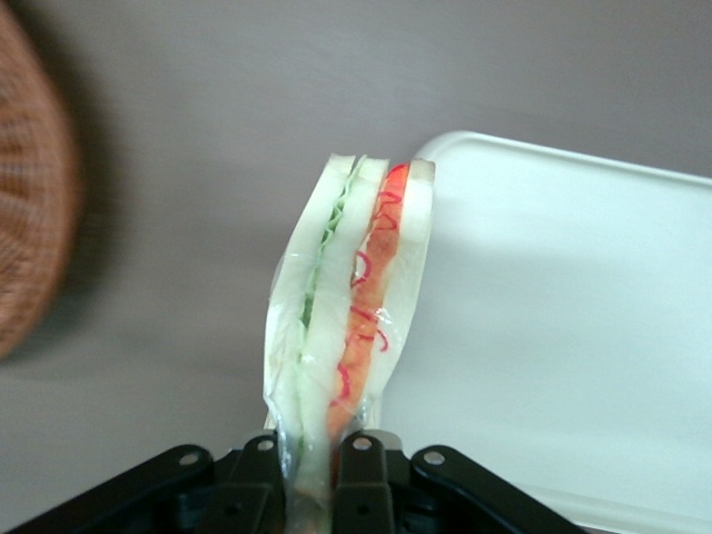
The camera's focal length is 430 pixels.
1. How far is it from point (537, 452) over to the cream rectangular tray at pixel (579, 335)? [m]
It's about 0.098 m.
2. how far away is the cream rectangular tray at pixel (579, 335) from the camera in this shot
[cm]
About 30.1 cm from the camera.
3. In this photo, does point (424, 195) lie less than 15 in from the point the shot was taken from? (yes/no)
yes
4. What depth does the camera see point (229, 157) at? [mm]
Its depth is about 285 mm.
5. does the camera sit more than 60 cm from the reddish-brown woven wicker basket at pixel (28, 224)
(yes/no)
no
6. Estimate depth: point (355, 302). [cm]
14.3 cm from the camera.
